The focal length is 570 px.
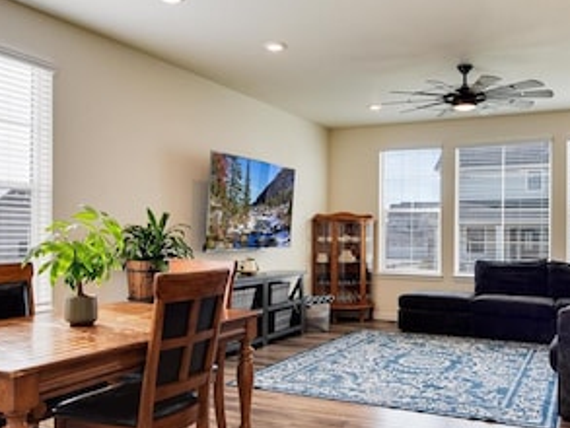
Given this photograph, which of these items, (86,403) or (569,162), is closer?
(86,403)

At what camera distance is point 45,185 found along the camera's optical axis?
4222 millimetres

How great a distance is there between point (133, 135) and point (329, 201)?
387 centimetres

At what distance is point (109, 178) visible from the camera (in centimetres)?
468

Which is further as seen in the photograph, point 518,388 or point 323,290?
point 323,290

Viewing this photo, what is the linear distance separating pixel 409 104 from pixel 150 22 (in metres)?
3.26

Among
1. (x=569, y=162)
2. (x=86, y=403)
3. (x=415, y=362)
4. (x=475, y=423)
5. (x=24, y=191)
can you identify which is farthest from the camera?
(x=569, y=162)

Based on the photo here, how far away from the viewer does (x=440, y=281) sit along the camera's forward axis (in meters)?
7.38

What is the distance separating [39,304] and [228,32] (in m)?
2.42

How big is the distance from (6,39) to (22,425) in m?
2.93

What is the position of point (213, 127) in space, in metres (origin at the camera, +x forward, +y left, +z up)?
(5.85, 0.71, 0.86)

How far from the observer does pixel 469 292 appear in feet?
22.5

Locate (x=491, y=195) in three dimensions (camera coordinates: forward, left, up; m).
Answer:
(7.13, -2.64, 0.23)

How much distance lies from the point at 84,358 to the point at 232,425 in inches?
67.7

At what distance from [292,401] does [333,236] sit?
3760 millimetres

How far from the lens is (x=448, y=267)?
7.34 meters

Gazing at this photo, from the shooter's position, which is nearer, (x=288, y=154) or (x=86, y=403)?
(x=86, y=403)

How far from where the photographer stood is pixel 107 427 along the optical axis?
232 centimetres

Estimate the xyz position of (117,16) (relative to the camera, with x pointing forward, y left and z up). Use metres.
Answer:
(4.19, 1.17, 1.39)

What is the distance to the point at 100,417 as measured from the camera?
2350mm

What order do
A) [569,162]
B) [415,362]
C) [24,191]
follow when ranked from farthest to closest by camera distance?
[569,162] > [415,362] > [24,191]

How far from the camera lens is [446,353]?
5.37 metres

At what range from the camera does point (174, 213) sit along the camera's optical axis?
17.5ft
